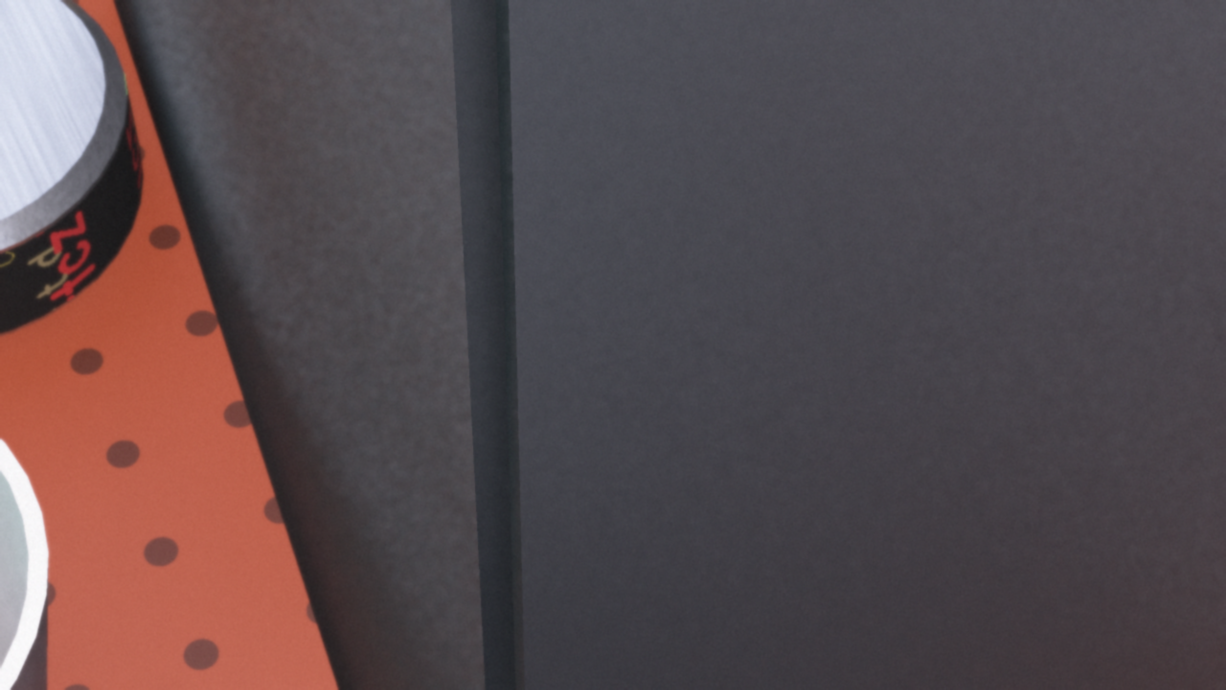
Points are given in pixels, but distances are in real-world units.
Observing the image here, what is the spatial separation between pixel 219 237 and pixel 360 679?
92mm

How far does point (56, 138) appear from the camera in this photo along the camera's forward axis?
0.530 metres

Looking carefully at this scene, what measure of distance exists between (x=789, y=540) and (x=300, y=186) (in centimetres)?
8.9

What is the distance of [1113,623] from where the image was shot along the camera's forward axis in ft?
1.036

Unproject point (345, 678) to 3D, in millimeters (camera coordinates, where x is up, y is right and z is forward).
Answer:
(-61, -49, 470)

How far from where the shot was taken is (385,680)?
15.48 inches

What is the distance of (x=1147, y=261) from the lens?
250mm

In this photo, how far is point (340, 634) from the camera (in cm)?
45.4

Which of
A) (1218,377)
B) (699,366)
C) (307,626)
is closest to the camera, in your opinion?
(699,366)

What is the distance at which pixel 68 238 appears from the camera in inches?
20.87

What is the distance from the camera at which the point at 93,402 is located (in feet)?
1.752

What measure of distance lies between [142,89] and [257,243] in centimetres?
19.2

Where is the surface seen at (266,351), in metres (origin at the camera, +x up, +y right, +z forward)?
(-0.001, -0.060, 0.443)

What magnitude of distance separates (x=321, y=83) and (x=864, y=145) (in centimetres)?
8.0

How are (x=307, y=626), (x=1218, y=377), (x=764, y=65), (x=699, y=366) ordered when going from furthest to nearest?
(x=307, y=626)
(x=1218, y=377)
(x=699, y=366)
(x=764, y=65)

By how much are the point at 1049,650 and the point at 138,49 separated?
0.308 meters

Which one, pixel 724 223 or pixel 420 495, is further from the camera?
pixel 420 495

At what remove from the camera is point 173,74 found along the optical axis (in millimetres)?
478

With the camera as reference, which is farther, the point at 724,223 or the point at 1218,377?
the point at 1218,377

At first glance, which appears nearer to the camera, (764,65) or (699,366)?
(764,65)

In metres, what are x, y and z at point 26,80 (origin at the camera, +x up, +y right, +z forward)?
(0.056, -0.124, 0.539)

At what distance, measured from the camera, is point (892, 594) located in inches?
11.35

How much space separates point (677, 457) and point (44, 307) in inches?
12.49
